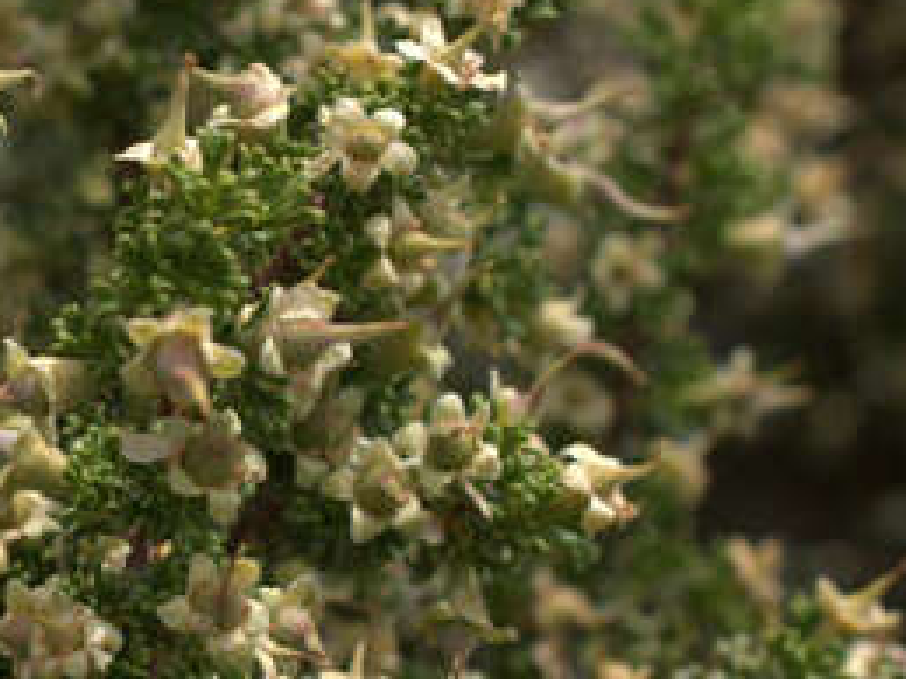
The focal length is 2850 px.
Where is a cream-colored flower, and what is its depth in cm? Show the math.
Position in the image: (201, 460)
Endpoints: (124, 432), (260, 481)
Apparent size = sqrt((260 - 124)**2 + (481 - 432)**2) = 145 px
True size ~ 1.2 cm
Depth = focal length * true size / apparent size = 2850 * 1.2 / 145 = 23.6 cm
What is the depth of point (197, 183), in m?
0.234
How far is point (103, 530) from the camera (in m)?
0.237
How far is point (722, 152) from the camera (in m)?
0.324
